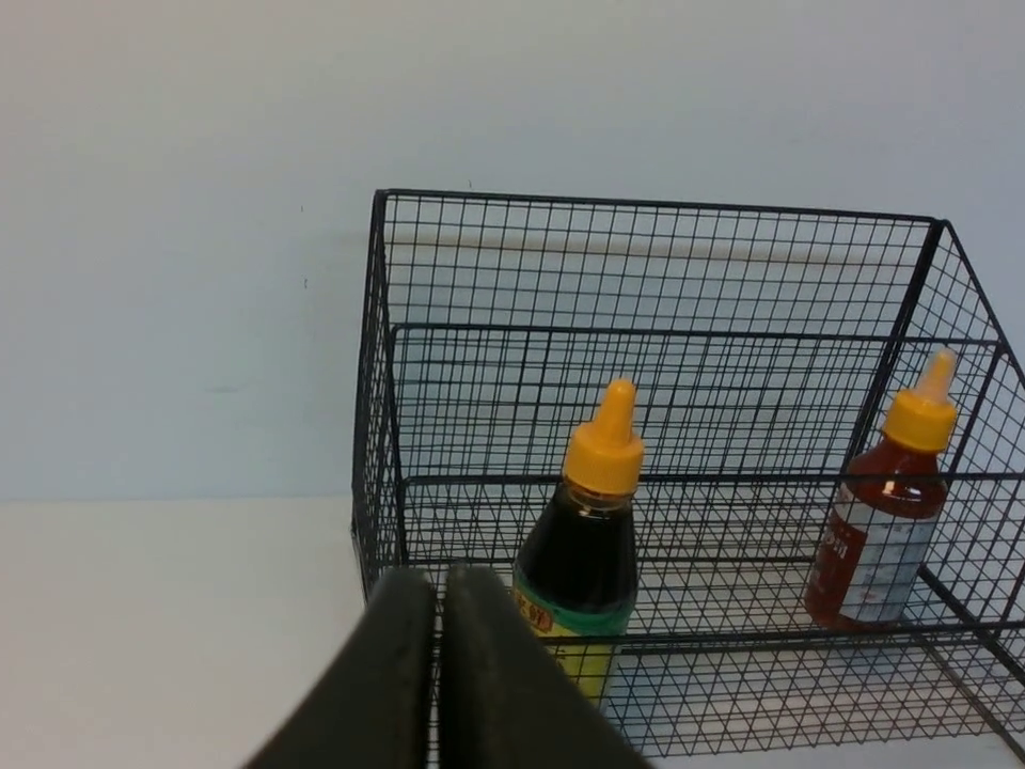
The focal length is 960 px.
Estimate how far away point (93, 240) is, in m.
0.570
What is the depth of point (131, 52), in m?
0.521
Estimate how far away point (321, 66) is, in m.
0.541
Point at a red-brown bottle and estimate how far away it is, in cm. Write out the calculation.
Location: (885, 505)
Endpoints: (842, 630), (943, 349)
Size in the image = sqrt((943 - 842)^2 + (630 - 349)^2) = 299 px
Physical size ≈ 16.8 cm
Depth = focal length * physical size / size in the image = 960 * 16.8 / 299 = 53.9 cm
